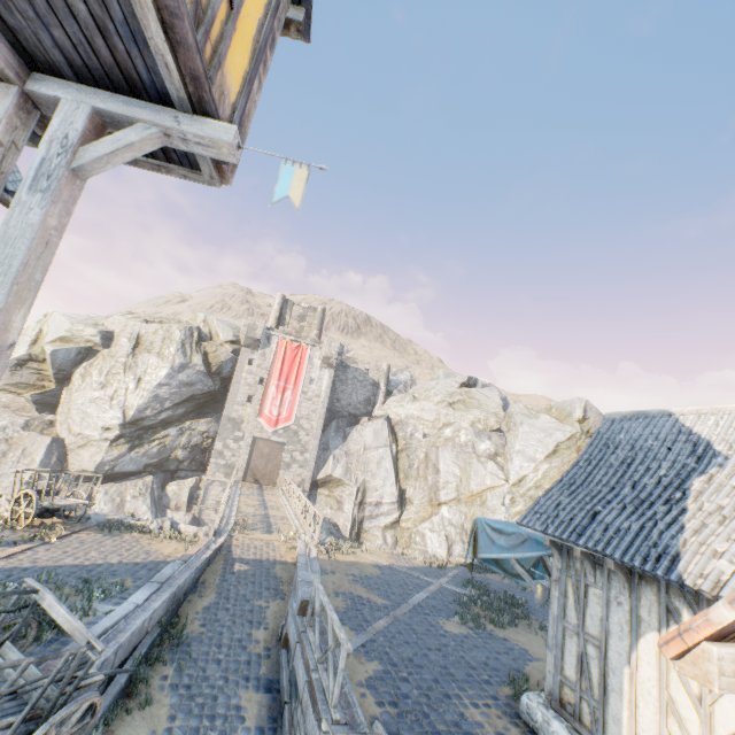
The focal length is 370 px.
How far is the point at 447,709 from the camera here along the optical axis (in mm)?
6863

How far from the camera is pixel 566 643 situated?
6906 mm

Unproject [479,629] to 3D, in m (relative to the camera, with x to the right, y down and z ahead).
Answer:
(3.25, 7.61, 10.66)

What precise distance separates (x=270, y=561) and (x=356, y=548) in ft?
15.3

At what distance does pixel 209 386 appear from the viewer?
34125 mm

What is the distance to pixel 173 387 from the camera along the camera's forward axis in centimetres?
3222

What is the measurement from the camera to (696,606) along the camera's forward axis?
17.1 feet

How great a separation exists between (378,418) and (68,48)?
3657 centimetres

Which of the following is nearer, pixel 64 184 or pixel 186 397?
pixel 64 184

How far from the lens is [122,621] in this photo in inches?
296

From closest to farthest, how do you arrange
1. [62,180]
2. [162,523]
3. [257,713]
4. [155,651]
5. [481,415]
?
1. [62,180]
2. [257,713]
3. [155,651]
4. [162,523]
5. [481,415]

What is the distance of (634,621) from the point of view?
5.88 m

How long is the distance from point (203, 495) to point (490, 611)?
26.4m

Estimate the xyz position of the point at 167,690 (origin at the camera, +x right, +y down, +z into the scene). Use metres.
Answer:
(-4.26, 6.87, 7.81)

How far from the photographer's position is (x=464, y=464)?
31406 mm

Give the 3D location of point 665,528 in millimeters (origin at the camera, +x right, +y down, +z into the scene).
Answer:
(4790, 2593, 5906)

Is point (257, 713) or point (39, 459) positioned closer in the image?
point (257, 713)

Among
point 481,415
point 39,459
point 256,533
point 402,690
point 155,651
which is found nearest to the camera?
point 402,690

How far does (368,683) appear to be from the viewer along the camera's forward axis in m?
7.16

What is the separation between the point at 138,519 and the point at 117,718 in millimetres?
8366

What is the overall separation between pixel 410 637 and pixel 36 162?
11383mm

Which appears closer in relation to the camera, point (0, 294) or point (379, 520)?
point (0, 294)

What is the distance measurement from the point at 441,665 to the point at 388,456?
27006 mm
